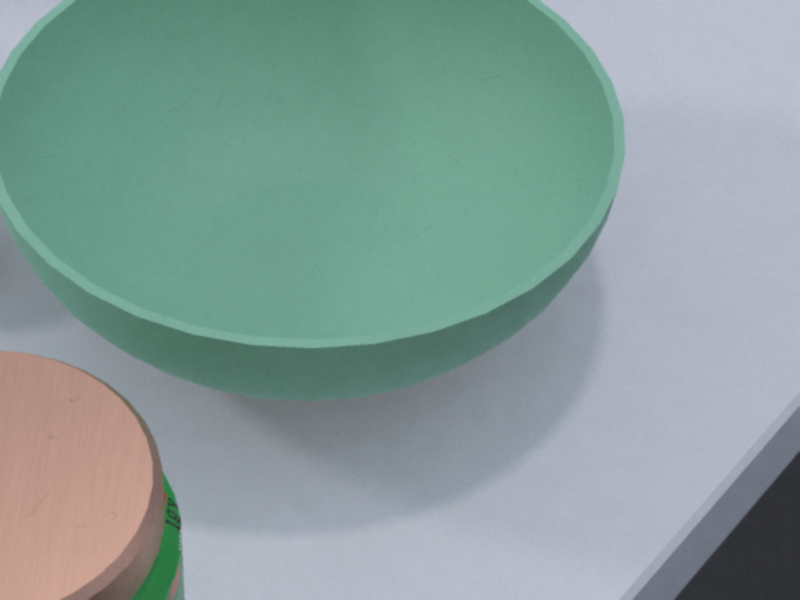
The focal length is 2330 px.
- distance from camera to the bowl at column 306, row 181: 703 millimeters
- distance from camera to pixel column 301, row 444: 633 millimeters
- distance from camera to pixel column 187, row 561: 602 millimeters
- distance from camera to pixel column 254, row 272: 674 millimeters
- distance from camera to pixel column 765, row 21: 774 millimeters
